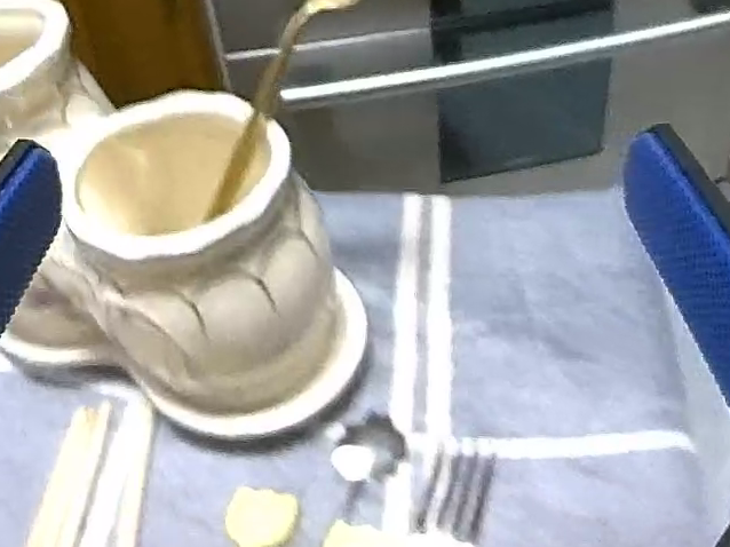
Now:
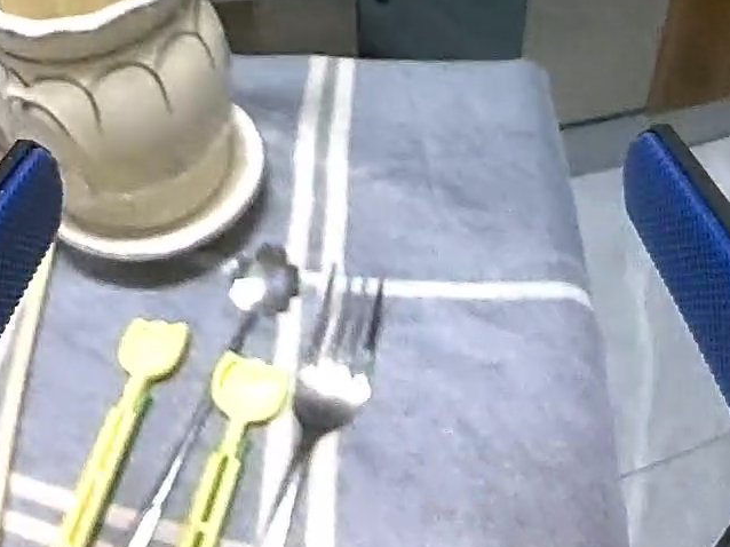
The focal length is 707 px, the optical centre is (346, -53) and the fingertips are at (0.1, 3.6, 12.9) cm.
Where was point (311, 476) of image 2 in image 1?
out of view
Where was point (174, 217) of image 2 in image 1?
[278, 392]
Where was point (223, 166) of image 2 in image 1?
[326, 339]
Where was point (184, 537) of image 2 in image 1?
out of view
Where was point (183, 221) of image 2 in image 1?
[287, 394]
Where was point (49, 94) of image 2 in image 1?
[150, 304]
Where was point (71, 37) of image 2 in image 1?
[173, 259]
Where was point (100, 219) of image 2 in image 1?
[203, 399]
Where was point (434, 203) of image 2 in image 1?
[537, 357]
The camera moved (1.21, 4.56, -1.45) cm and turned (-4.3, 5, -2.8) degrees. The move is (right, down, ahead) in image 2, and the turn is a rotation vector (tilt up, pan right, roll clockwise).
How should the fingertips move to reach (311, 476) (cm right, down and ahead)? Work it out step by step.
Match in image 1: out of view, so can't triangulate
Depth by eye ≈ 17.6 cm
Right of the camera ≈ -1.1 cm
Down from the camera ≈ 16.6 cm
From the fingertips = (right, down, depth) - fingertips = (-1.1, 16.6, 17.6) - (0.1, 3.6, 12.9) = (-1.2, 13.0, 4.7) cm
Would the fingertips close on that exact spot? no
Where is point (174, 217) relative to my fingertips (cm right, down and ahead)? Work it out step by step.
Match in image 1: (278, 392)
Lens distortion: too large to triangulate
Depth by eye ≈ 24.9 cm
Right of the camera ≈ -6.5 cm
Down from the camera ≈ 10.3 cm
From the fingertips = (right, down, depth) - fingertips = (-6.5, 10.3, 24.9) - (0.1, 3.6, 12.9) = (-6.6, 6.7, 12.0) cm
Would the fingertips close on that exact spot? no
